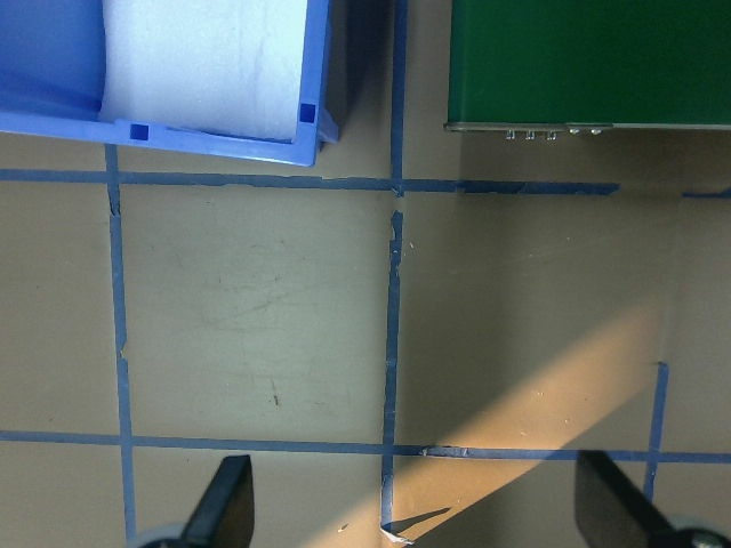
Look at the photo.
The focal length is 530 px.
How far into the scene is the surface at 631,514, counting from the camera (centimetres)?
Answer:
11.3
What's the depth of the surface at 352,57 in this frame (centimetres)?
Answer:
42.8
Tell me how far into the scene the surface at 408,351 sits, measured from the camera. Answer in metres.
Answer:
0.469
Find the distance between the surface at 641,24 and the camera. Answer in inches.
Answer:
13.9
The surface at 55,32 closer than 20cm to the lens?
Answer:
nope
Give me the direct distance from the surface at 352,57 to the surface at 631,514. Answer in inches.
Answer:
15.5
